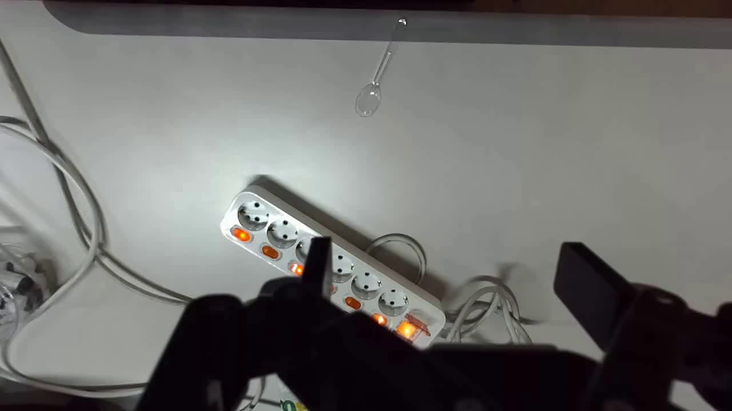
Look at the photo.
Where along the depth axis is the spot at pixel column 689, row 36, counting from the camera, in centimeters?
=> 48.8 cm.
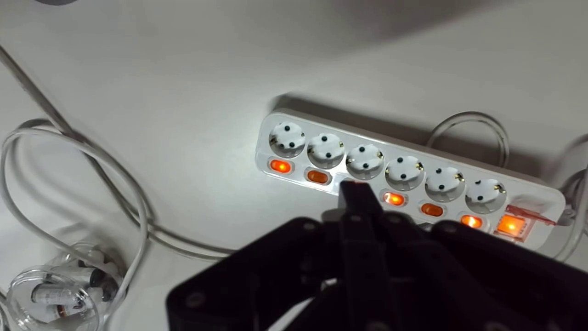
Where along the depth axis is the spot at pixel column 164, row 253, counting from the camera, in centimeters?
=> 46.1 cm.
